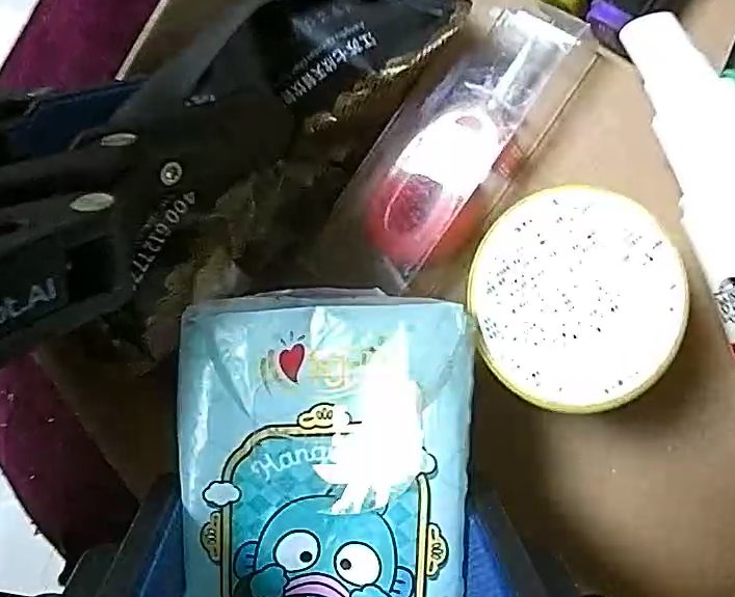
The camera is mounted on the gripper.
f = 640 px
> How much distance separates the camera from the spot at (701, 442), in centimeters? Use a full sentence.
The camera sees the spot at (701, 442) at a depth of 12.1 centimeters.
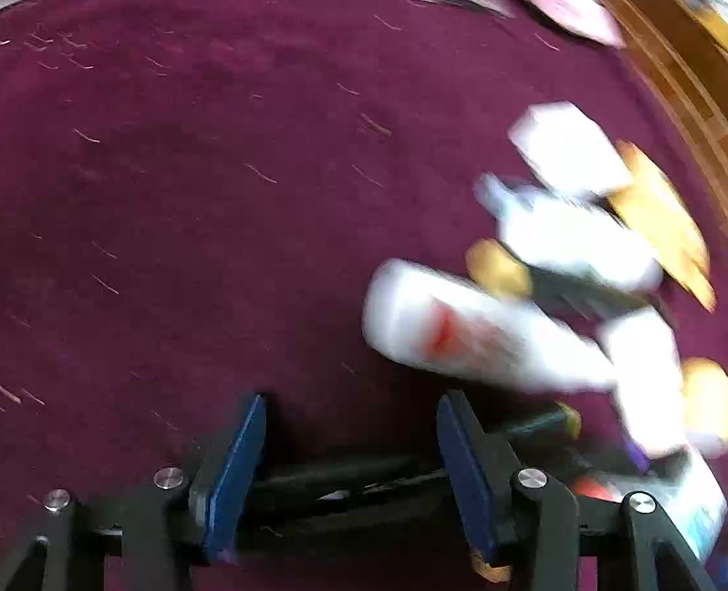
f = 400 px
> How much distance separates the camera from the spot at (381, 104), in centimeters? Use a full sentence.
The camera sees the spot at (381, 104) at a depth of 17.2 centimeters.
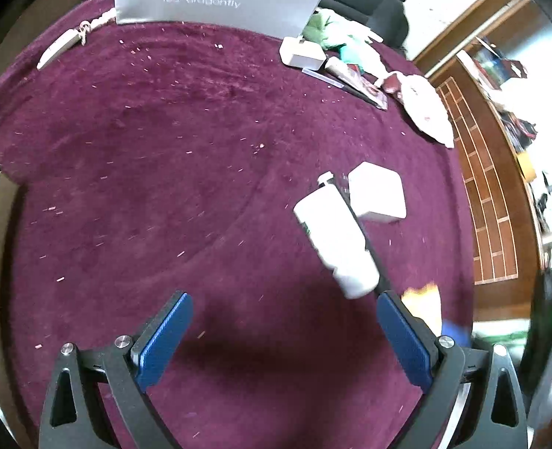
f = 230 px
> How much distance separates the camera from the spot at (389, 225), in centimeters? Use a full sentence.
The camera sees the spot at (389, 225) at a depth of 20.3 centimeters.
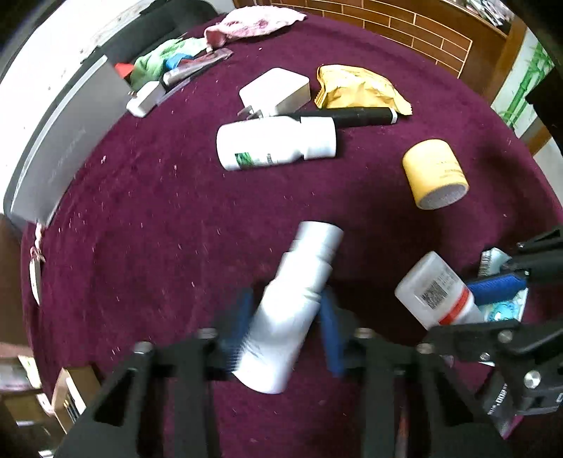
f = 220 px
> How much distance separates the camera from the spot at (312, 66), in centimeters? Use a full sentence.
The camera sees the spot at (312, 66) at a depth of 18.1 centimeters.
